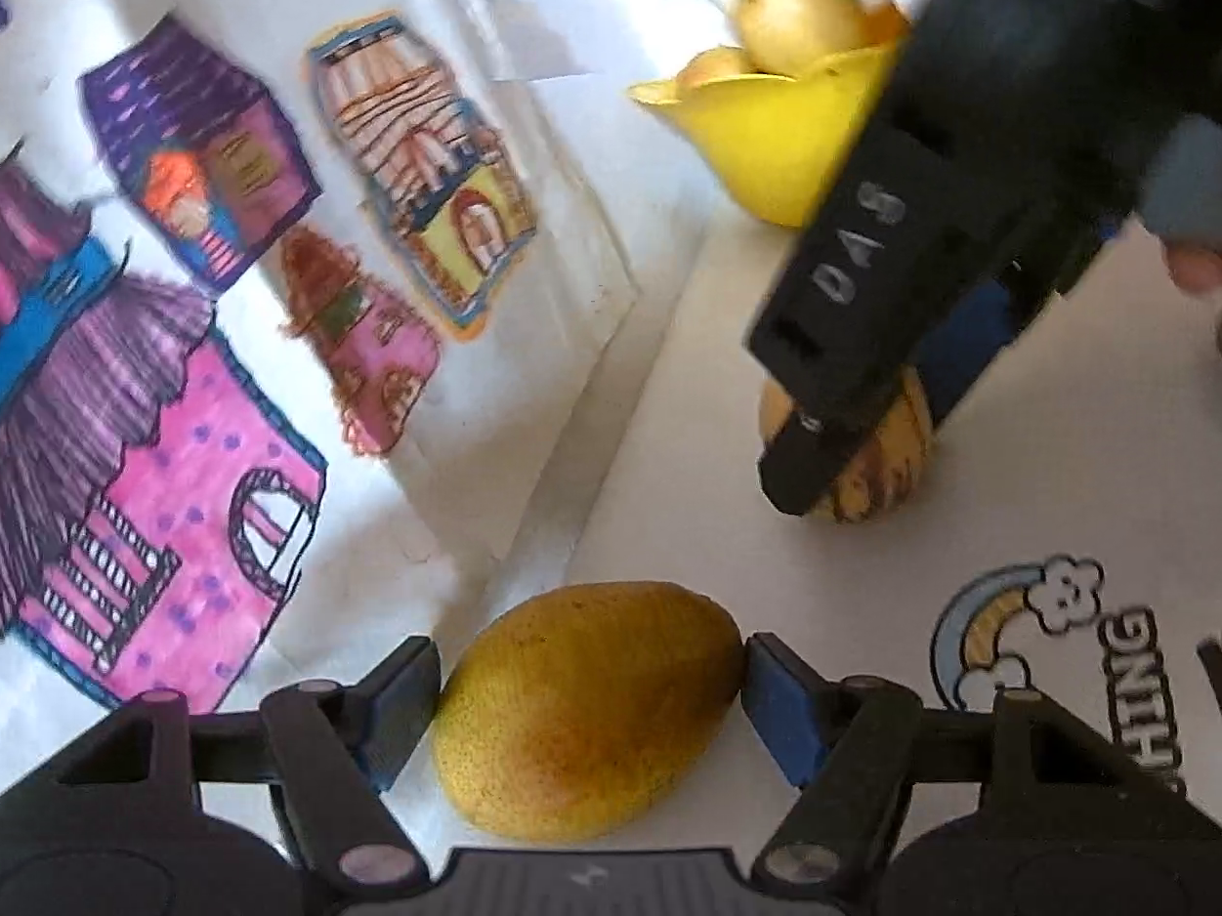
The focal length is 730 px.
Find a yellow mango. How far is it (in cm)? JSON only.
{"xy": [583, 709], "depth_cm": 12.1}
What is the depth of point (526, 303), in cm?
23.4
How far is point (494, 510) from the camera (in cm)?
19.8
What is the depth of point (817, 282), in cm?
10.4
